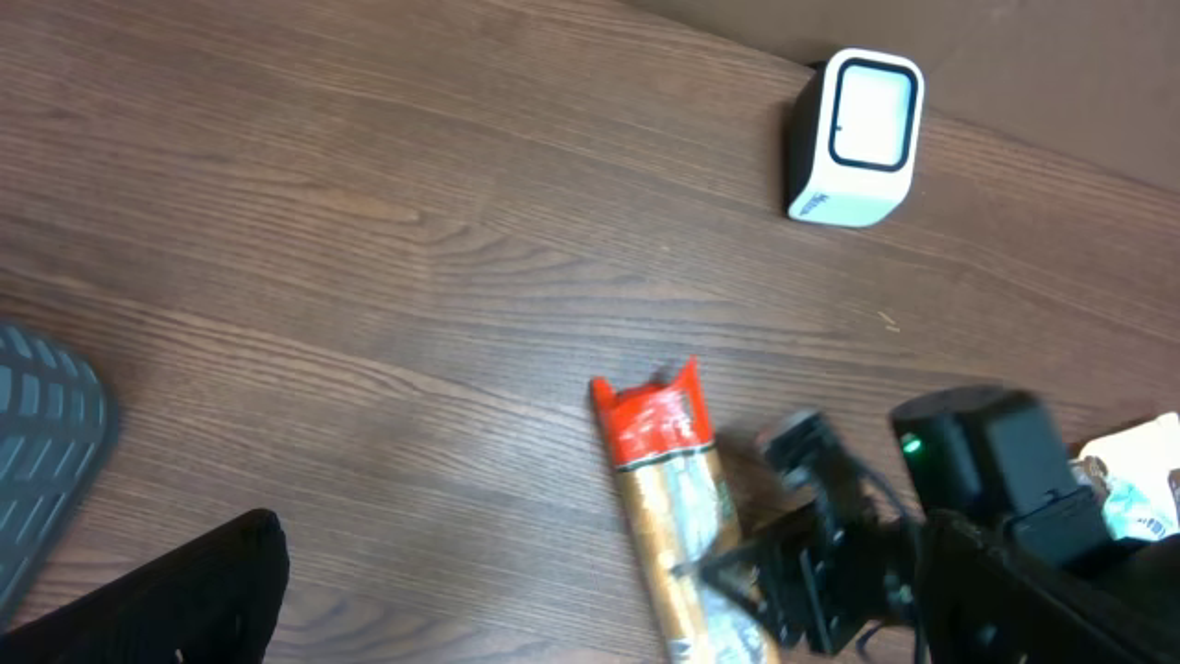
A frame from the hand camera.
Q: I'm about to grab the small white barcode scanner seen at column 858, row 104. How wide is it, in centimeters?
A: 10.2 centimeters wide.
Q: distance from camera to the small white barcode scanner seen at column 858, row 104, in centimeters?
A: 47.4 centimeters or so.
